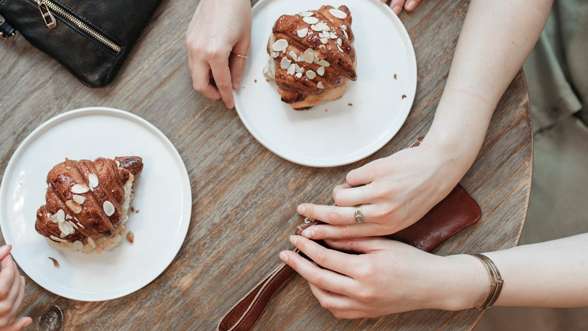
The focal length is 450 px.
Camera distance of the brown leather clutch @ (412, 235) in millimeters? Number only.
457

How far back from the lens is the stacked bracelet @ (493, 281) in millimeters? Number only.
423

Estimate the distance between the camera and the almond croissant on plate @ (88, 203). (in millimeters) Number only.
421

For the log: distance between the almond croissant on plate @ (88, 203) and the brown leather clutch @ (412, 235) in millimeters? Number only.
316

please estimate depth for the surface at (250, 205)
(in millimeters) Number only.
478

From this vantage point, how far off is the surface at (415, 173) in millimeters? Number only.
428

